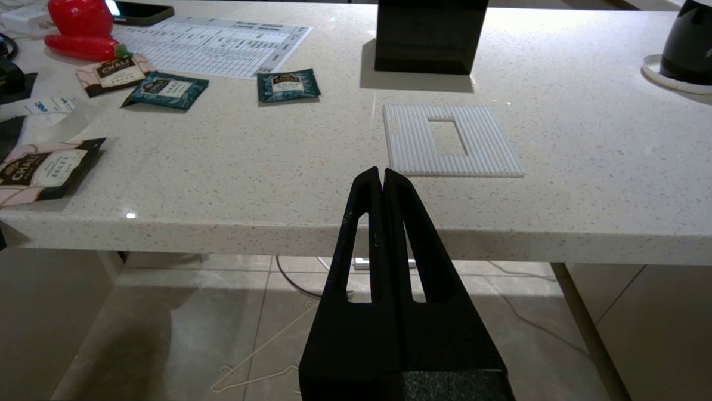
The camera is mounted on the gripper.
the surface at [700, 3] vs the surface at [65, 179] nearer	the surface at [65, 179]
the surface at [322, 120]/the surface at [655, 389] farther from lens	the surface at [655, 389]
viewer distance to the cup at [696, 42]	48.7 centimeters
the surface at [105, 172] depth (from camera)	35.7 centimeters
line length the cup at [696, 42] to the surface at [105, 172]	69.7 centimeters
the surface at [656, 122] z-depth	45.2 centimeters
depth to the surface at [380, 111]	45.6 centimeters
